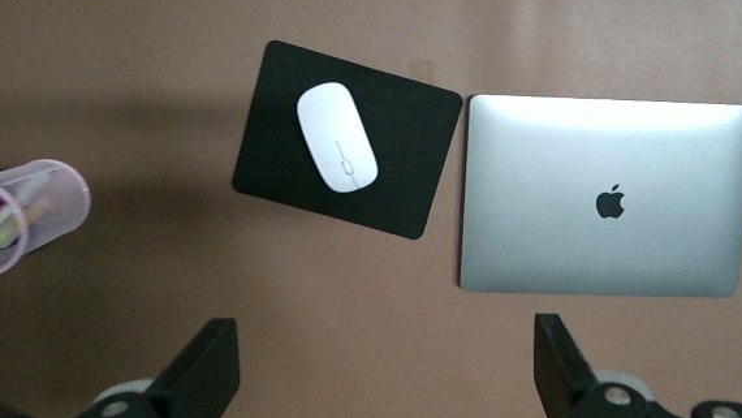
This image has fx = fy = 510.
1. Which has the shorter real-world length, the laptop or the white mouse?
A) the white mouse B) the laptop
A
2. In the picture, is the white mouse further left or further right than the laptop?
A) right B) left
B
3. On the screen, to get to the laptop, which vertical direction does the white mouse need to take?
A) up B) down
B
